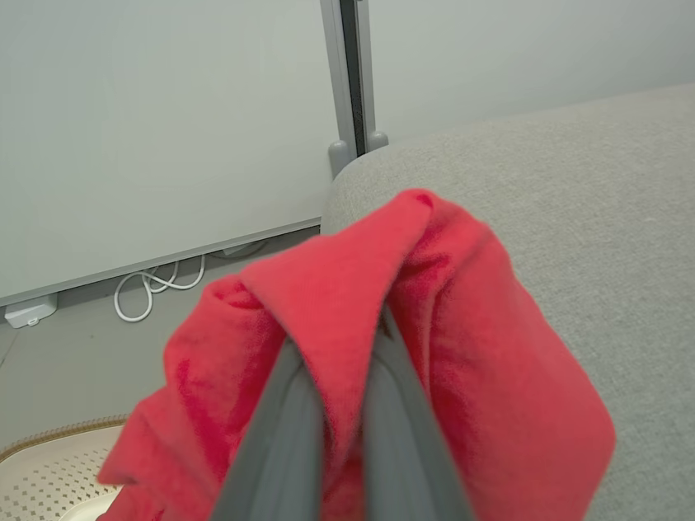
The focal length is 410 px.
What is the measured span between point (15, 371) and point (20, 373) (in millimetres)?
18

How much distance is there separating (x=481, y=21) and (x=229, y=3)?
42.0 cm

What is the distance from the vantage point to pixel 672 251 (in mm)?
280

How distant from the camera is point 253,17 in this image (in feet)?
1.99

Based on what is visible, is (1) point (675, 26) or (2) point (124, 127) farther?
(1) point (675, 26)

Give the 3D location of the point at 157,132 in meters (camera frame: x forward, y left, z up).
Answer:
(0.677, 0.324, 0.219)

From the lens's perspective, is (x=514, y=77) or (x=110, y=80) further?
(x=514, y=77)

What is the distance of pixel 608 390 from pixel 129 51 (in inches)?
28.24

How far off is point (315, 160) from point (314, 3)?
0.27 meters

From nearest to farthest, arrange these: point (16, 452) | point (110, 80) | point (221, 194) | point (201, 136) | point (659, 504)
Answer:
point (659, 504) → point (16, 452) → point (110, 80) → point (201, 136) → point (221, 194)

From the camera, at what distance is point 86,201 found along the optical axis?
2.356 feet

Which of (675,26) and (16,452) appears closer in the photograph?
(16,452)

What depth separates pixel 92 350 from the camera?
2.515 ft

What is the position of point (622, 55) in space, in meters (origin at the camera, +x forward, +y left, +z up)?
(0.777, -0.550, 0.410)

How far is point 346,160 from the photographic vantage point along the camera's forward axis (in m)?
0.80

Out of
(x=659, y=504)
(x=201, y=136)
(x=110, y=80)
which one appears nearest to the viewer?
(x=659, y=504)

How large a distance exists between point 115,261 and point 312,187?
43.0 cm

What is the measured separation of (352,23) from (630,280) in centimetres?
58.5

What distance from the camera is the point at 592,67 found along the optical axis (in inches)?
30.82

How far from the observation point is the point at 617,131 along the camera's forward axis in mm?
422

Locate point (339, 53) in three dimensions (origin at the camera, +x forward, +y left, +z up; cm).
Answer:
(67.3, 1.5, 35.0)

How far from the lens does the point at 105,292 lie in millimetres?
891

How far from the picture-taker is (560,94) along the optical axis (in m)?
0.81
